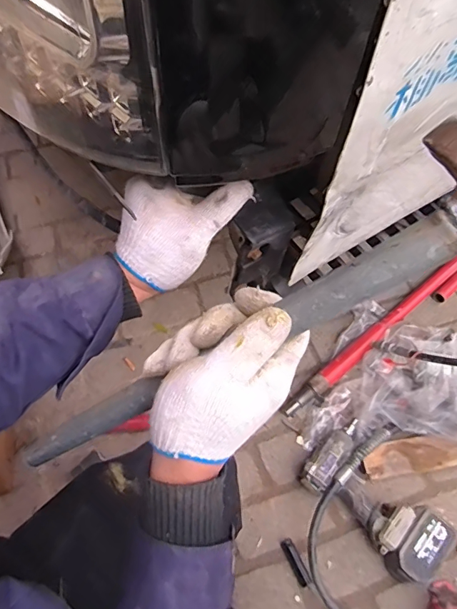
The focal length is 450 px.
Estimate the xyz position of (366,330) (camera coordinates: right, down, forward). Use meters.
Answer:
(0.313, 0.059, 1.030)

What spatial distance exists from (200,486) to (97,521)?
309mm

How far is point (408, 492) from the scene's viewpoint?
0.880m

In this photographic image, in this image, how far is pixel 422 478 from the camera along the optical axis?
2.904ft

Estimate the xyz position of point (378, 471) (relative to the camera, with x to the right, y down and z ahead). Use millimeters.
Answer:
(282, 313, 859)

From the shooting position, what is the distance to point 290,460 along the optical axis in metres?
0.901

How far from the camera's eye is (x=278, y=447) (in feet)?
3.020

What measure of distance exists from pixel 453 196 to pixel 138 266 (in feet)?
0.812

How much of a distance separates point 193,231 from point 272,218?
9.7cm

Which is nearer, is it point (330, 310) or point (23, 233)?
point (330, 310)

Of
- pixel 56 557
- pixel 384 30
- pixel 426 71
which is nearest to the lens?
pixel 384 30

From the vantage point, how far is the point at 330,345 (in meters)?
1.024

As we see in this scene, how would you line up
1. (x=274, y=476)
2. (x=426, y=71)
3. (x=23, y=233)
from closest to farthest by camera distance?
(x=426, y=71) → (x=274, y=476) → (x=23, y=233)

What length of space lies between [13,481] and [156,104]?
80.0 centimetres

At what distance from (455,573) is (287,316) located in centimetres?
81.7

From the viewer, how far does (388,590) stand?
0.793 metres

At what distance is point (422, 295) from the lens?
106.9 cm

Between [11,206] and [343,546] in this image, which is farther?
[11,206]

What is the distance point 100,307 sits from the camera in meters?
0.386

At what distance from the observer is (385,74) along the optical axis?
11.06 inches

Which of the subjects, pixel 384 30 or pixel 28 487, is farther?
pixel 28 487

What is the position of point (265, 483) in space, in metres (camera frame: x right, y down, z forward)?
(0.071, 0.349, 0.885)

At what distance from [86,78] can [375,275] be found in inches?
9.33
